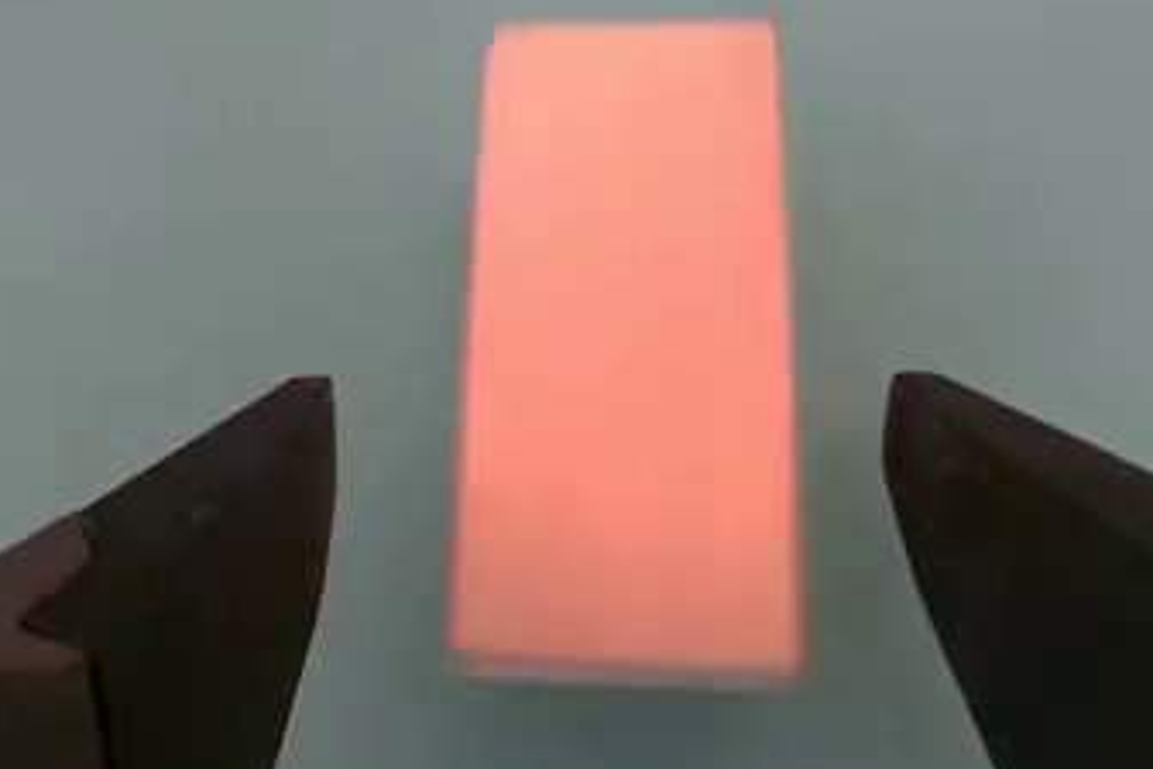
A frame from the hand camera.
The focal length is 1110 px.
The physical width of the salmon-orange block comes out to 3 cm.
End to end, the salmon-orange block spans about 7 cm.
